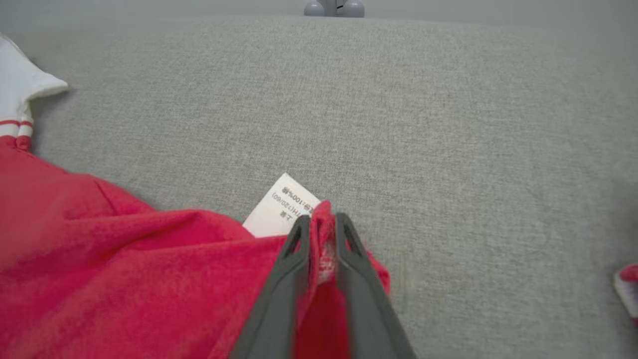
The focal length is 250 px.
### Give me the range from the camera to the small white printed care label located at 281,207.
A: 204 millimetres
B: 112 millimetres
B

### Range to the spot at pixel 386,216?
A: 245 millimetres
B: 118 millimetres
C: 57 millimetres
B

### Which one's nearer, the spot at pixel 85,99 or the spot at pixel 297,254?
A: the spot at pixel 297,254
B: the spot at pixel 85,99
A

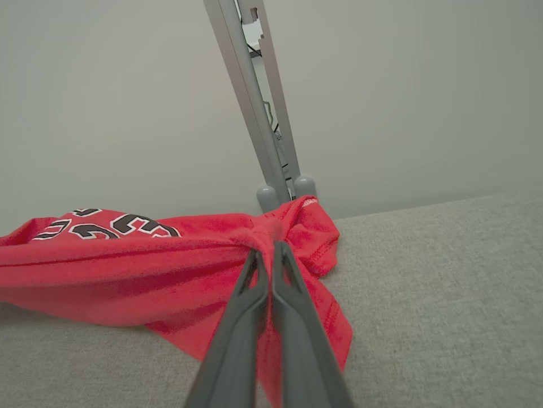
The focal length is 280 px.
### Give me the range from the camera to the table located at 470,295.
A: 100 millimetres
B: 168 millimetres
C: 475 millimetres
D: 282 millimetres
B

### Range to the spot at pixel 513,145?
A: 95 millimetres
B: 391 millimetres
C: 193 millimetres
B

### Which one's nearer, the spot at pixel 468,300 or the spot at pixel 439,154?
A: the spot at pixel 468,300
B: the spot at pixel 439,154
A

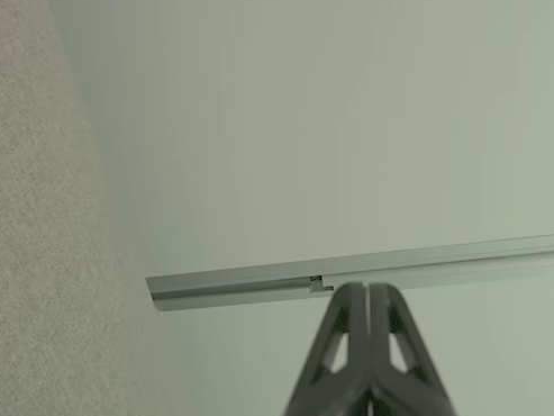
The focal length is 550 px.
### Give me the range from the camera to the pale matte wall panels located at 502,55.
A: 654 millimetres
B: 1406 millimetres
A

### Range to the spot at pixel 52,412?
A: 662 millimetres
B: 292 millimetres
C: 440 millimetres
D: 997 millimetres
B

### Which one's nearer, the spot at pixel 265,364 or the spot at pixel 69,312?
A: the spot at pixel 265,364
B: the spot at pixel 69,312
B

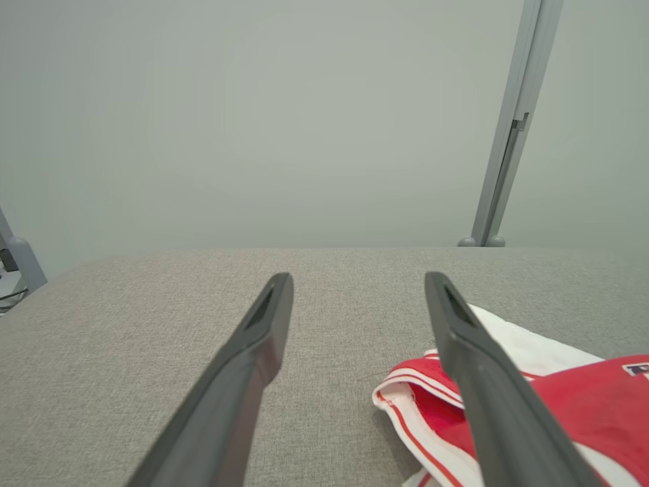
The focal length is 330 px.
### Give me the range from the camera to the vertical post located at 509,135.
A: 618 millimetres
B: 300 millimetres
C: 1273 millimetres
A

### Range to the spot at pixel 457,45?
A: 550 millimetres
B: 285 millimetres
A

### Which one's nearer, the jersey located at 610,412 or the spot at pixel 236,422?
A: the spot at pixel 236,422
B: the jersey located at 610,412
A

